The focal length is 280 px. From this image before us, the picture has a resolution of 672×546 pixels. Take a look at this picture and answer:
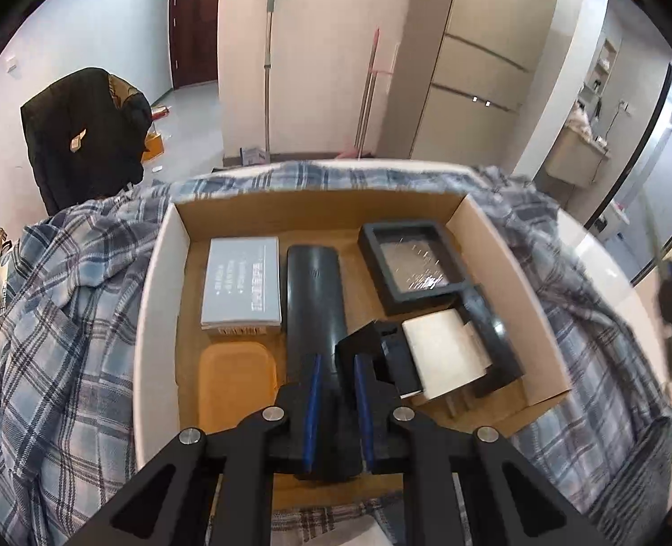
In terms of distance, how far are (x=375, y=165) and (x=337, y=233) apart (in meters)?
0.140

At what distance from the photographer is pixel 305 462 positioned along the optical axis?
62mm

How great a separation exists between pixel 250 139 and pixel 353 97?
0.630 m

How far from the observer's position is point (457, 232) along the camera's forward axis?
0.231 meters

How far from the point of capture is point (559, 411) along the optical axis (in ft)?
0.471

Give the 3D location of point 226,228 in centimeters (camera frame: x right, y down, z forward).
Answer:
(-8.1, -3.4, 19.1)

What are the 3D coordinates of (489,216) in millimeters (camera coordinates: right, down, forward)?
(151, -58, 239)

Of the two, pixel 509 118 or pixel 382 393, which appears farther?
pixel 509 118

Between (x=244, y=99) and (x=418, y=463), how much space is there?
1.595 metres

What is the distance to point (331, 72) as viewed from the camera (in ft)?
3.833

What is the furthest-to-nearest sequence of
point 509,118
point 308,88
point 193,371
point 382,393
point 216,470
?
point 308,88, point 509,118, point 193,371, point 382,393, point 216,470

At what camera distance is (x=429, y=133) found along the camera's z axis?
42.95 inches

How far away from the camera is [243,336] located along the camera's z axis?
6.05 inches

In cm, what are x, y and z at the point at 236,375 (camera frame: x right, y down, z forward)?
(-5.0, 5.1, 12.4)

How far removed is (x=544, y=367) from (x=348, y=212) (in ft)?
0.604

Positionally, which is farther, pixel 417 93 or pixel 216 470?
pixel 417 93

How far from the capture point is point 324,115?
54.01 inches

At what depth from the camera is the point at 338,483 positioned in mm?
104

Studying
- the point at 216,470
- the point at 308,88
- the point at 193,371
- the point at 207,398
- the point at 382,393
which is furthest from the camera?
the point at 308,88

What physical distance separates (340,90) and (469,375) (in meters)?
1.541

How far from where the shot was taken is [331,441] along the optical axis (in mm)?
117

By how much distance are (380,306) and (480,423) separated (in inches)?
4.16

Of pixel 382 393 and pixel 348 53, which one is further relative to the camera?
pixel 348 53
